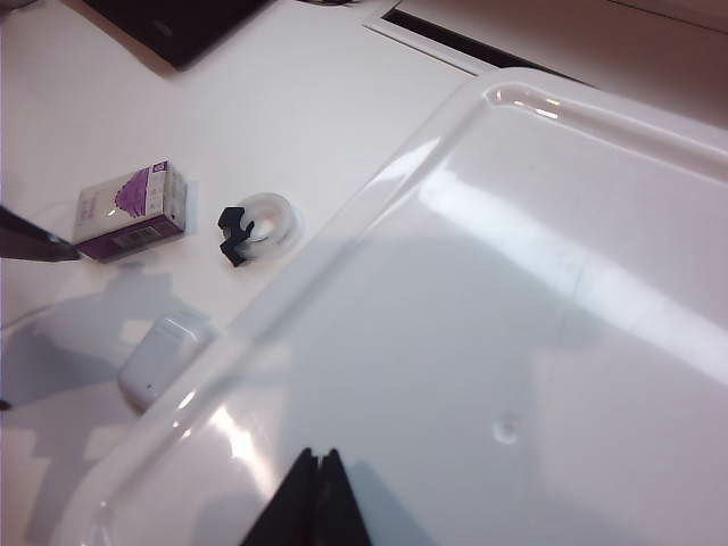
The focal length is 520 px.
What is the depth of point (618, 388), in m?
0.242
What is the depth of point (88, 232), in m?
0.377
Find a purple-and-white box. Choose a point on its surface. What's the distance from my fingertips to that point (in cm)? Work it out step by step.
Where the fingertips would meet: at (322, 472), depth ≈ 9.6 cm
Purple-and-white box: at (130, 211), depth ≈ 37.4 cm
Forward = object depth - fingertip depth = 37.4 - 9.6 = 27.8 cm
Right of the fingertips ≈ -16.4 cm
Down from the fingertips ≈ -8.1 cm
Total distance = √(forward² + right² + down²) = √(27.8² + (-16.4)² + (-8.1)²) = 33.3 cm
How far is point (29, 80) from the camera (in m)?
0.598
